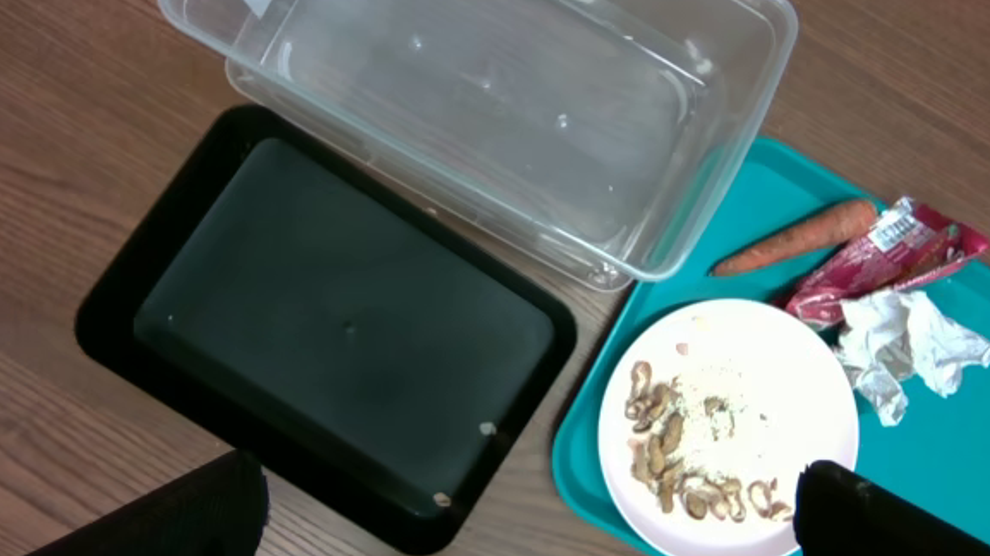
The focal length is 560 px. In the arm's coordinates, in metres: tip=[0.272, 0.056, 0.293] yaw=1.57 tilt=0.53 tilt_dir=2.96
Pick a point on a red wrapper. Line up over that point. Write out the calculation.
Red wrapper: at (915, 249)
Where the gripper would land: (484, 359)
Error right in the picture ≈ 0.306 m
Error up in the picture ≈ 0.082 m
Picture right, in the arm's axes = (cos(yaw), sin(yaw)) = (cos(1.57), sin(1.57)) = (0.001, 1.000)
Picture up, in the arm's axes = (-sin(yaw), cos(yaw)) = (-1.000, 0.001)
Move = error right · picture right + error up · picture up = 0.306 · (0.001, 1.000) + 0.082 · (-1.000, 0.001) = (-0.082, 0.306) m
Target = tip + move = (0.272, 0.056) + (-0.082, 0.306) = (0.190, 0.362) m
Distance to move = √((-0.082)² + 0.306²) = 0.317 m
Lined up before the move (within 0.02 m)? 0.317 ≥ 0.02, so no
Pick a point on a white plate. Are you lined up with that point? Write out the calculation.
White plate: at (762, 350)
Where the gripper would land: (484, 359)
Error right in the picture ≈ 0.199 m
Error up in the picture ≈ 0.008 m
Picture right, in the arm's axes = (cos(yaw), sin(yaw)) = (cos(1.57), sin(1.57)) = (0.001, 1.000)
Picture up, in the arm's axes = (-sin(yaw), cos(yaw)) = (-1.000, 0.001)
Move = error right · picture right + error up · picture up = 0.199 · (0.001, 1.000) + 0.008 · (-1.000, 0.001) = (-0.008, 0.199) m
Target = tip + move = (0.272, 0.056) + (-0.008, 0.199) = (0.264, 0.255) m
Distance to move = √((-0.008)² + 0.199²) = 0.199 m
Lined up (within 0.02 m)? 0.199 ≥ 0.02, so no
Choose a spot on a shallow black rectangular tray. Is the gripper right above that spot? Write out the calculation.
Shallow black rectangular tray: at (294, 308)
Where the gripper would land: (484, 359)
Error right in the picture ≈ -0.131 m
Error up in the picture ≈ 0.034 m
Picture right, in the arm's axes = (cos(yaw), sin(yaw)) = (cos(1.57), sin(1.57)) = (0.001, 1.000)
Picture up, in the arm's axes = (-sin(yaw), cos(yaw)) = (-1.000, 0.001)
Move = error right · picture right + error up · picture up = -0.131 · (0.001, 1.000) + 0.034 · (-1.000, 0.001) = (-0.034, -0.131) m
Target = tip + move = (0.272, 0.056) + (-0.034, -0.131) = (0.238, -0.075) m
Distance to move = √((-0.034)² + (-0.131)²) = 0.135 m
Lined up (within 0.02 m)? 0.135 ≥ 0.02, so no
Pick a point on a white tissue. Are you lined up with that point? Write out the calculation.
White tissue: at (903, 342)
Where the gripper would land: (484, 359)
Error right in the picture ≈ 0.285 m
Error up in the picture ≈ 0.016 m
Picture right, in the arm's axes = (cos(yaw), sin(yaw)) = (cos(1.57), sin(1.57)) = (0.001, 1.000)
Picture up, in the arm's axes = (-sin(yaw), cos(yaw)) = (-1.000, 0.001)
Move = error right · picture right + error up · picture up = 0.285 · (0.001, 1.000) + 0.016 · (-1.000, 0.001) = (-0.016, 0.285) m
Target = tip + move = (0.272, 0.056) + (-0.016, 0.285) = (0.256, 0.341) m
Distance to move = √((-0.016)² + 0.285²) = 0.285 m
Lined up (within 0.02 m)? 0.285 ≥ 0.02, so no
